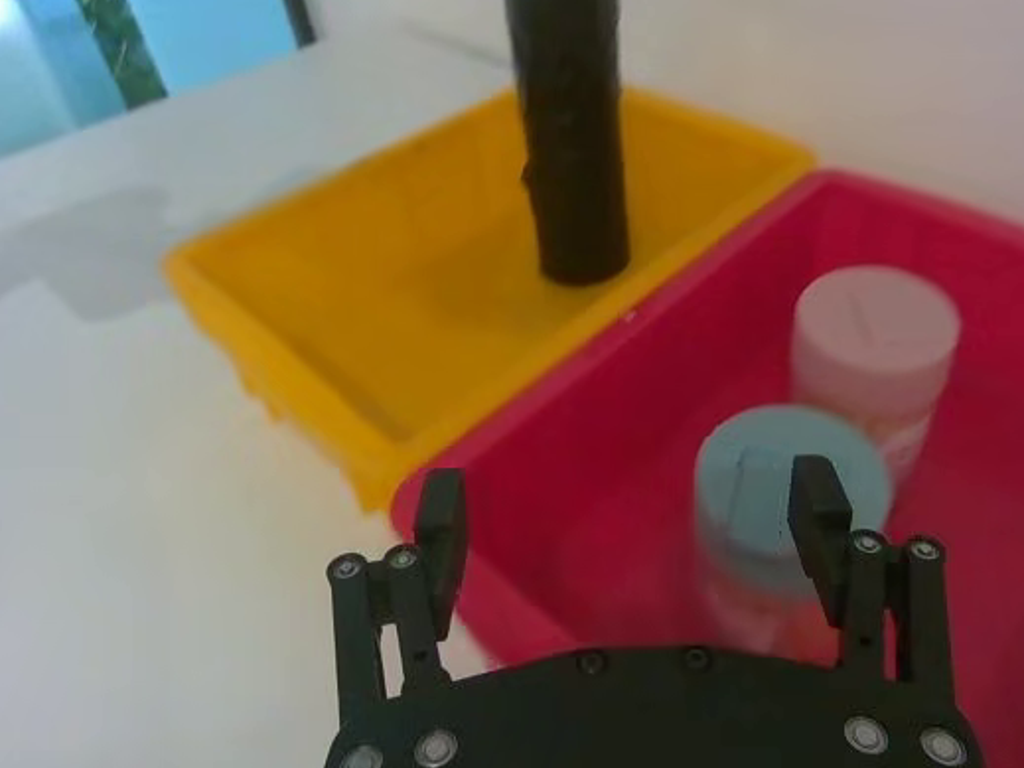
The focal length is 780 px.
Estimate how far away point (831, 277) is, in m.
0.264
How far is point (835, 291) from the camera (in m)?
0.259
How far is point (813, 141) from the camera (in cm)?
47.2
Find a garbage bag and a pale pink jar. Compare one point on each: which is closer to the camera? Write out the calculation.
Garbage bag: pixel (569, 113), depth ~ 33.9 cm
Pale pink jar: pixel (873, 340), depth ~ 24.1 cm
Depths: 24.1 < 33.9
Answer: pale pink jar
